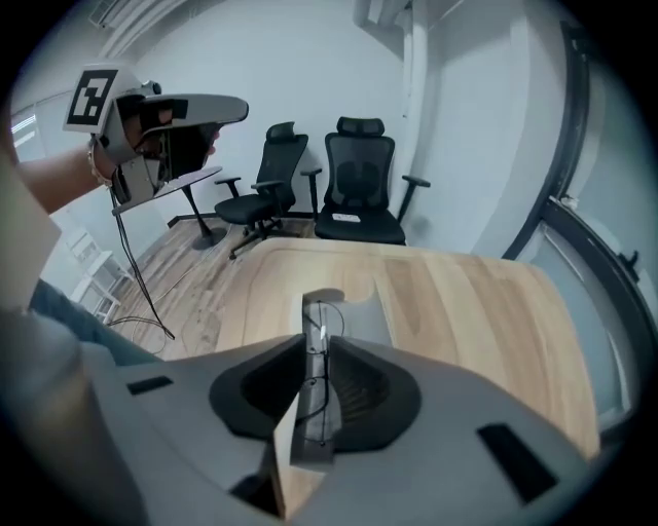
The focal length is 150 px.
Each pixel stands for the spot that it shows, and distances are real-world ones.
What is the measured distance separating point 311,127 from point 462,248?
1477 mm

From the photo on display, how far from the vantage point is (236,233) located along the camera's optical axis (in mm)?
1688

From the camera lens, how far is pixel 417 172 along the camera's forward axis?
40.72 inches

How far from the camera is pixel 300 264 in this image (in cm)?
24.1

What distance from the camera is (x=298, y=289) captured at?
206 mm

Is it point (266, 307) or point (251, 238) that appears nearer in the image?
point (266, 307)

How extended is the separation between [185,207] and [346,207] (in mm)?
2441

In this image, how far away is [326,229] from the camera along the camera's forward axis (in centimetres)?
88.1

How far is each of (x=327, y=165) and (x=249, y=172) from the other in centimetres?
85.5

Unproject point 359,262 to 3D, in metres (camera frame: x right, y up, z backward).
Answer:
(0.057, -0.001, -0.240)

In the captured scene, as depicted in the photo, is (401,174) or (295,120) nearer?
(401,174)

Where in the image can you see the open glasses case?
[359,317]

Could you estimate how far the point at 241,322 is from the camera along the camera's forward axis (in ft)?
0.56

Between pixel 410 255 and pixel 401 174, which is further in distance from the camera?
pixel 401 174

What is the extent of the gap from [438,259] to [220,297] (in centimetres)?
136.4

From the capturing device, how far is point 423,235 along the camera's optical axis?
1.03 metres

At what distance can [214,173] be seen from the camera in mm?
1040

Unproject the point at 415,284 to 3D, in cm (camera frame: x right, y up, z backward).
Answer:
(13.7, -3.3, -20.7)
